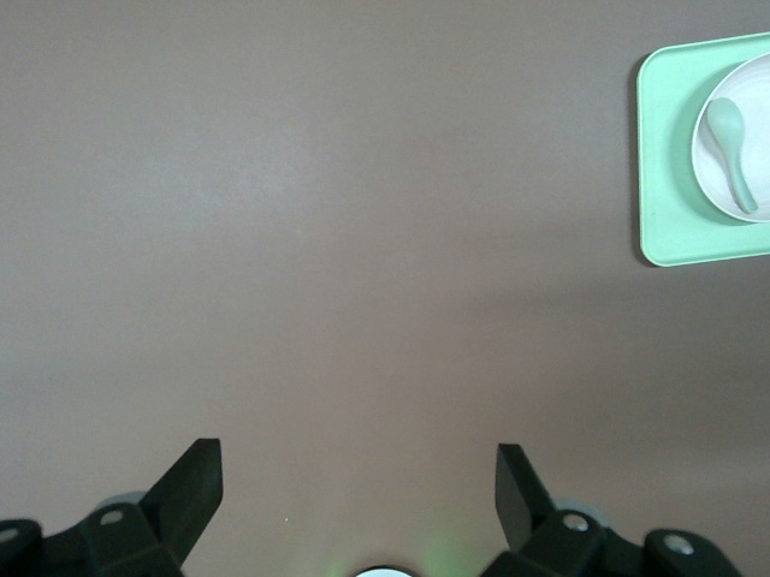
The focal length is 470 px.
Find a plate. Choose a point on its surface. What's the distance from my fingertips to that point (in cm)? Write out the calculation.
Where the fingertips would meet: at (359, 469), depth ≈ 16.4 cm
Plate: at (747, 84), depth ≈ 55.6 cm
Ahead = object depth - fingertip depth = 55.6 - 16.4 = 39.2 cm
Right of the fingertips ≈ 44.1 cm
Down from the fingertips ≈ -31.3 cm
Distance = sqrt(ahead^2 + right^2 + down^2) = sqrt(39.2^2 + 44.1^2 + (-31.3)^2) = 66.8 cm
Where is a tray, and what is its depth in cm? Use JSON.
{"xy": [686, 231], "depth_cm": 59.8}
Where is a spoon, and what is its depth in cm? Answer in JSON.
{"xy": [723, 114], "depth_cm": 55.5}
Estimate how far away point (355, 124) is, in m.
0.583
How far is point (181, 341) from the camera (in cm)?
64.1
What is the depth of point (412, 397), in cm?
65.1
